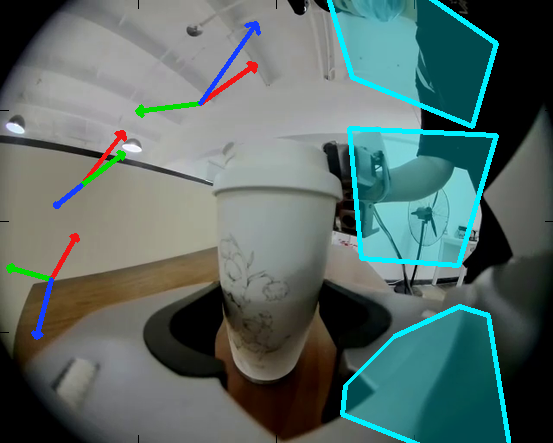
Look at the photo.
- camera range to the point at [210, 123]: 2.6 metres
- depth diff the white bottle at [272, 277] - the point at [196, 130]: -2.7 metres
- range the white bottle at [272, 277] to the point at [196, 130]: 4.2 metres
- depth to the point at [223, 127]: 2.5 metres
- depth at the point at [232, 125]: 2.4 metres
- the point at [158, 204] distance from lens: 0.3 metres
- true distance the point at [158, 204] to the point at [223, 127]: 3.1 metres
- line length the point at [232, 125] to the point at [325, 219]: 3.2 metres
